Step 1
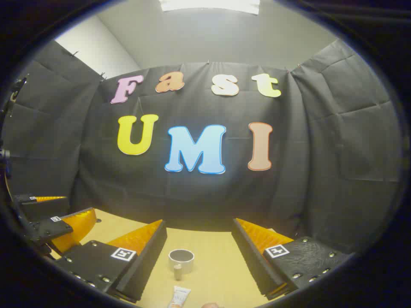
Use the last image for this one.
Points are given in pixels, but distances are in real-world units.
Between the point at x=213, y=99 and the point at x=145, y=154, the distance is 24 in.
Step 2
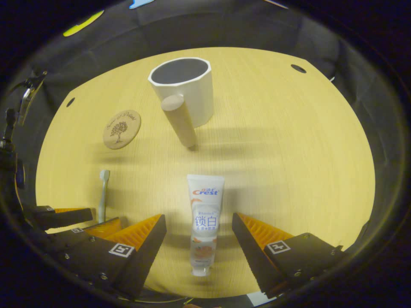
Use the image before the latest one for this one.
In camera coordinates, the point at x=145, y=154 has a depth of 30 in.
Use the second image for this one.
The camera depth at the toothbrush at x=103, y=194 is 7 in.
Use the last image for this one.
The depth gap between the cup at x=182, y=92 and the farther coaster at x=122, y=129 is 3 in.
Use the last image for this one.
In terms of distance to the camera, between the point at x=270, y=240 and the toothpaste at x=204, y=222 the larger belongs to the toothpaste at x=204, y=222.
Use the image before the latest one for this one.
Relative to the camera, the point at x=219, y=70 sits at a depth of 37 in.
